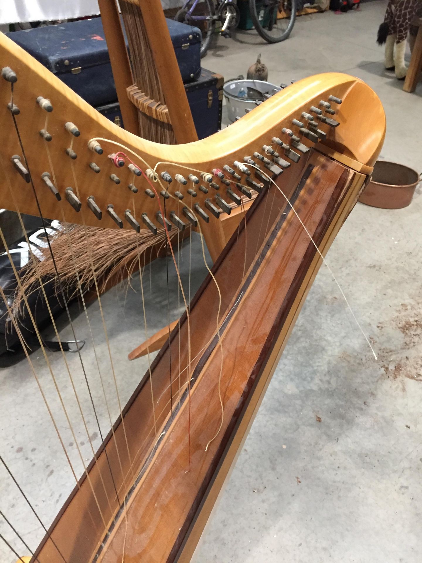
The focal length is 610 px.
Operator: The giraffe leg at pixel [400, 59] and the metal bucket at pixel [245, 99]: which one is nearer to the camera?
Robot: the metal bucket
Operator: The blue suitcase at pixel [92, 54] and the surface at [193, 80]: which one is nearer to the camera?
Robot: the blue suitcase at pixel [92, 54]
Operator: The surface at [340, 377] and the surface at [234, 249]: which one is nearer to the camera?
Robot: the surface at [234, 249]
